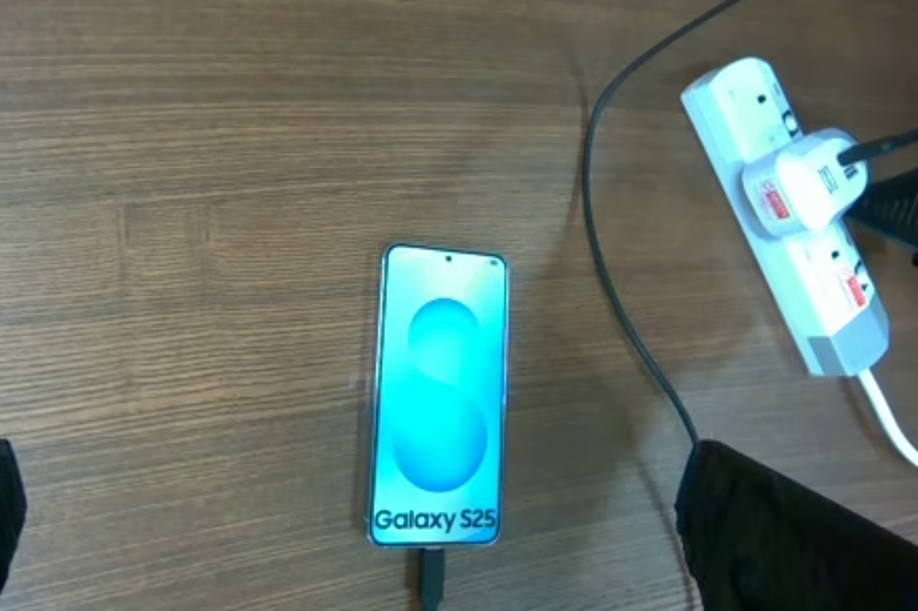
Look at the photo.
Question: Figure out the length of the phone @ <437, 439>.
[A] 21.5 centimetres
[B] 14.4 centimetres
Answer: B

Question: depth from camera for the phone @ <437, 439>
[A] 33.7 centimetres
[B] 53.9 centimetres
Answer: A

